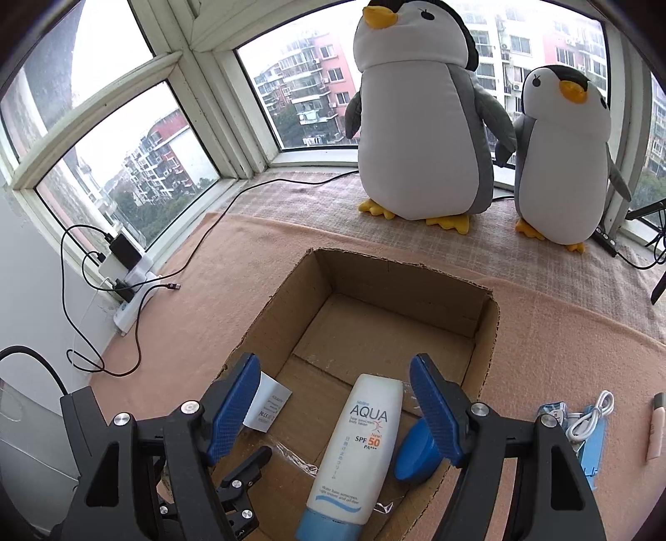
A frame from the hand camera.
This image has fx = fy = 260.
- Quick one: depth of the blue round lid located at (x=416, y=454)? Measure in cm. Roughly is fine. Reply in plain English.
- From the viewpoint of this photo, the blue round lid located at (x=416, y=454) is 13 centimeters away.
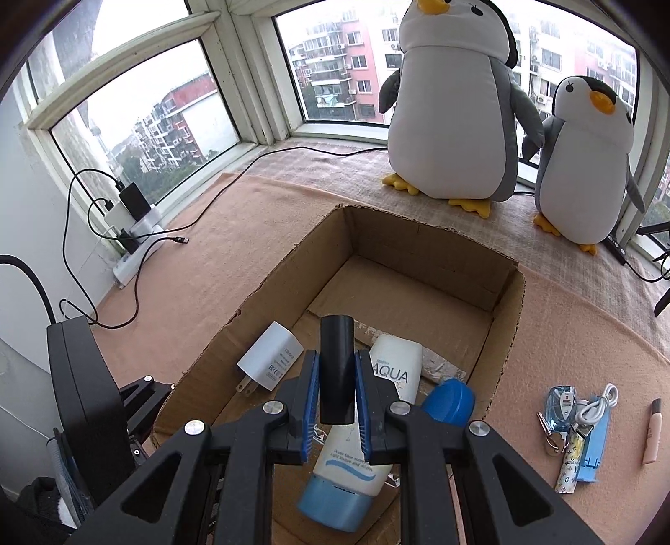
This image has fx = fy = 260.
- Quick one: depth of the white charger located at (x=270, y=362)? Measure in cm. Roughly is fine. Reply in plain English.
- From the viewpoint of this photo, the white charger located at (x=270, y=362) is 18 centimeters away.
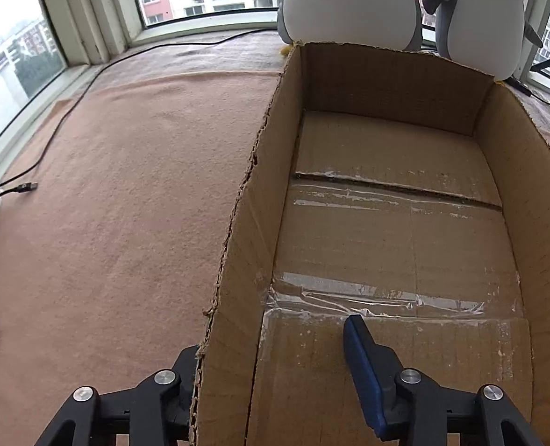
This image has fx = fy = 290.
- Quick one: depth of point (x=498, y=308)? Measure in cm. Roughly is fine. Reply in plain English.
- From the viewpoint of this photo, point (x=498, y=308) is 12 centimeters away.
